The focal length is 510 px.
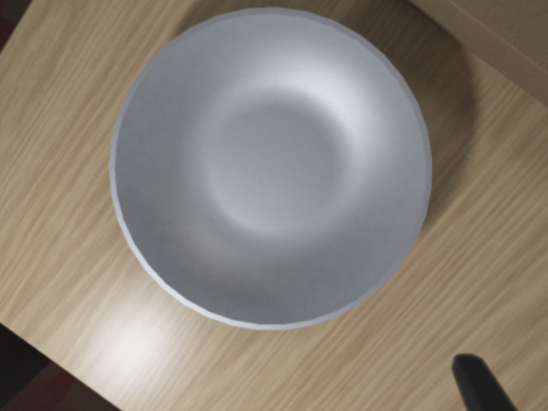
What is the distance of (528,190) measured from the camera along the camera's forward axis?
283 mm

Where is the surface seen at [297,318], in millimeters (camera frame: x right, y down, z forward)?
(12, 60, 272)

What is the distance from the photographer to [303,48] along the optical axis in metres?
0.26

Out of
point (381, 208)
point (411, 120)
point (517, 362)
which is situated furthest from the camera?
point (517, 362)

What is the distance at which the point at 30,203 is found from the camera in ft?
1.00

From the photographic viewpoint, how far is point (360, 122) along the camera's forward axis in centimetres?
27.3

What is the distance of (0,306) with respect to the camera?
0.32 m

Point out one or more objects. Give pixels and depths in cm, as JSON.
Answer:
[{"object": "bowl", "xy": [270, 168], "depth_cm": 28.7}]

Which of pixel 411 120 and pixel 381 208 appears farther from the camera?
pixel 381 208

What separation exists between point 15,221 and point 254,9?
19.1 cm

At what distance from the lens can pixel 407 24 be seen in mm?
272

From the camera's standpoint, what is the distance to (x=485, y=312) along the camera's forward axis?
297mm

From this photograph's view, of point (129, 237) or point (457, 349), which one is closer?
point (129, 237)

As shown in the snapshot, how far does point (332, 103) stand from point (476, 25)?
7.9 centimetres

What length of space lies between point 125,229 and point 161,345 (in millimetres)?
88

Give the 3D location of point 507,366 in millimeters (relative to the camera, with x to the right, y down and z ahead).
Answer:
(137, 95, 301)

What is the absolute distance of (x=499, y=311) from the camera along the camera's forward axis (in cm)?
29.6

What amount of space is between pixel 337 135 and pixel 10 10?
107.4 cm
